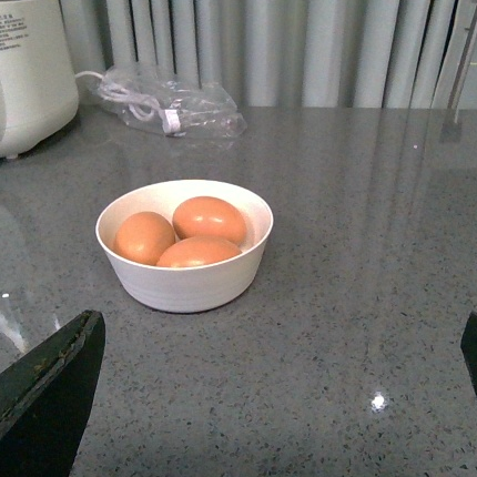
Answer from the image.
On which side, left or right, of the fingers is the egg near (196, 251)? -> Left.
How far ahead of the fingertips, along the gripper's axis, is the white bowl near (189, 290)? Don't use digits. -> Five inches.
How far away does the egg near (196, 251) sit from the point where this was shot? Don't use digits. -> Eleven inches.
